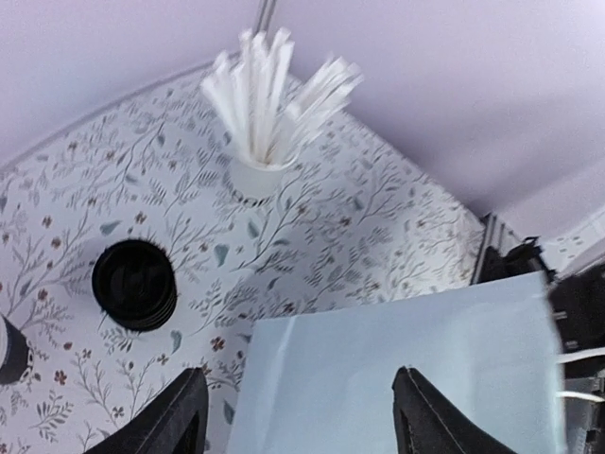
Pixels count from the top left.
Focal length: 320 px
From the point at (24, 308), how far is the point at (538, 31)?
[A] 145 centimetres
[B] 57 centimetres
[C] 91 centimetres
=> C
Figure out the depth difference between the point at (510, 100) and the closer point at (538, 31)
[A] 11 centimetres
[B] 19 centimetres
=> A
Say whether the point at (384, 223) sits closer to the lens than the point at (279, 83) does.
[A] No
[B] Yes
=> A
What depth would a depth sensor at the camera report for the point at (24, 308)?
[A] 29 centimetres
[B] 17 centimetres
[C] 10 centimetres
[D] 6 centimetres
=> A
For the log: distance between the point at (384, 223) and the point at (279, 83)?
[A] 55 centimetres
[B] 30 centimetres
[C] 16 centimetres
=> B
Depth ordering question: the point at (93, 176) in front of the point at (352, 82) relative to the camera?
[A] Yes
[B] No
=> B
